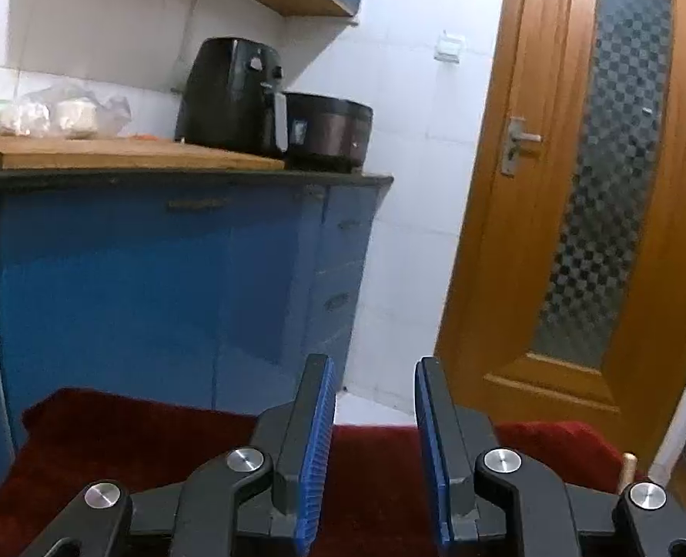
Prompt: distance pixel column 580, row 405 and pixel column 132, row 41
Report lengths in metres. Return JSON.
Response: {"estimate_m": 1.70}

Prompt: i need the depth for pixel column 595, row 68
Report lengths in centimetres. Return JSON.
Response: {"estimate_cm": 118}

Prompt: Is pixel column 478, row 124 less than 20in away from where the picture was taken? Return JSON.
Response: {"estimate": false}

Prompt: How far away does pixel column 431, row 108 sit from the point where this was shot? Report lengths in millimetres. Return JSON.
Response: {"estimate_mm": 1410}

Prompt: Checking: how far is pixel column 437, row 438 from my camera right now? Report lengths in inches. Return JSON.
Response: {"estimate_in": 4}

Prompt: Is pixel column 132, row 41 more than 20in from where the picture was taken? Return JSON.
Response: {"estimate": true}

